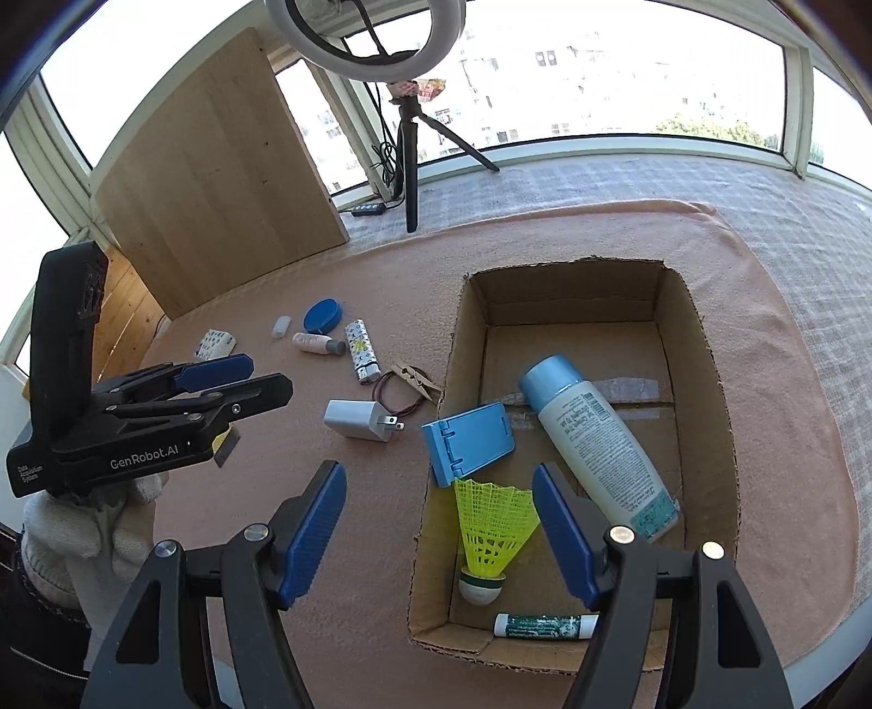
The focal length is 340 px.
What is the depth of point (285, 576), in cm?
6.2
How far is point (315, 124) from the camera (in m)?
0.436
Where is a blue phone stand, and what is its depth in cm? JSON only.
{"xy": [469, 442], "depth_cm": 20.4}
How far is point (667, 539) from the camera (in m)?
0.161
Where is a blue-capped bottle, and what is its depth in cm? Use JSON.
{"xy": [600, 453], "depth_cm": 18.4}
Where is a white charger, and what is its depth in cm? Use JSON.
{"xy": [357, 420], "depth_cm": 25.4}
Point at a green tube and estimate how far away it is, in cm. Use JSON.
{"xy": [545, 626], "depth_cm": 15.1}
